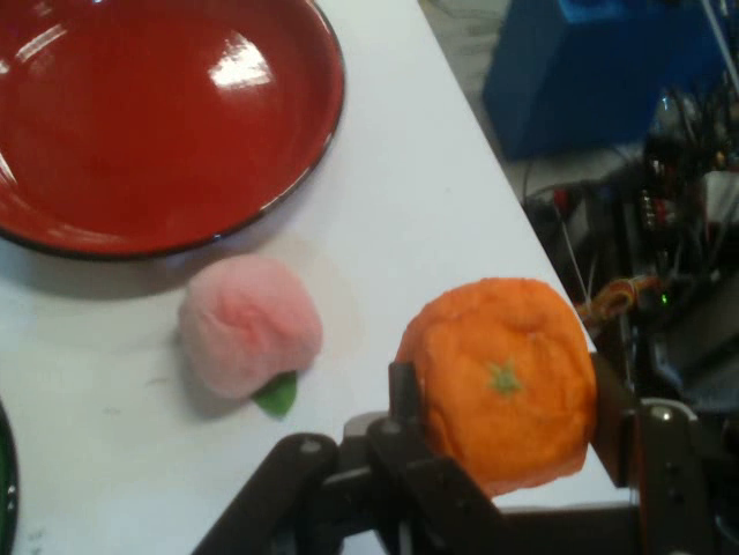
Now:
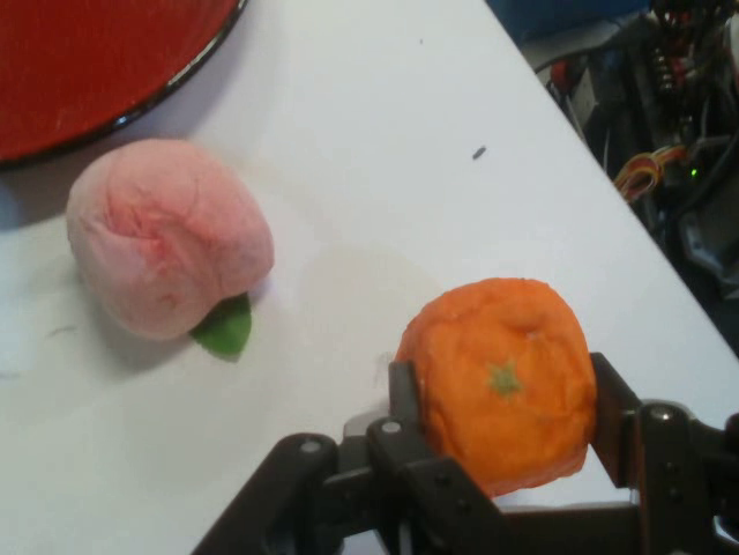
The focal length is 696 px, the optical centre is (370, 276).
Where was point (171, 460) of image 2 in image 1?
[227, 489]
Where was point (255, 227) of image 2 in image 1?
[314, 325]
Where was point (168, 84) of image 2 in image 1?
[261, 209]
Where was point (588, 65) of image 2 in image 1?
[584, 196]
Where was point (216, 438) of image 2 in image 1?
hidden
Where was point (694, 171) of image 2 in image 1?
[664, 298]
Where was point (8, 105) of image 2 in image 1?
[134, 205]
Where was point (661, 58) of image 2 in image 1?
[646, 198]
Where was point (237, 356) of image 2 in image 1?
[283, 416]
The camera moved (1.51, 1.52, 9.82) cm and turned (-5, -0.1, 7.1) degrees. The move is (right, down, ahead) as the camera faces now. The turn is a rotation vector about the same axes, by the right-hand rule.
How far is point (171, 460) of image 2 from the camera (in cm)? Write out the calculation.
Match in image 1: (227, 489)
Lens distortion: small
Without the rotation = (227, 489) rotated by (5, 0.1, -7.1) degrees = (255, 440)
Disparity in x = 255 - 171 = 84 px
Pixels from centre = 255 - 370 = -115 px
Depth = (focal length * move right - pixels from centre * move ahead) / disparity = (696 * 1.51 - (-115) * 9.82) / 84 = (1050.96 - (-1129.3)) / 84 = 2180.26 / 84 = 26.0 cm
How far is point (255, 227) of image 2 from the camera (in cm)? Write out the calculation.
Match in image 1: (314, 325)
Lens distortion: small
Without the rotation = (314, 325) rotated by (5, 0.1, -7.1) degrees = (318, 271)
Disparity in x = 318 - 255 = 63 px
Pixels from centre = 318 - 370 = -52 px
Depth = (focal length * move right - pixels from centre * move ahead) / disparity = (696 * 1.51 - (-52) * 9.82) / 63 = (1050.96 - (-510.64)) / 63 = 1561.6 / 63 = 24.8 cm
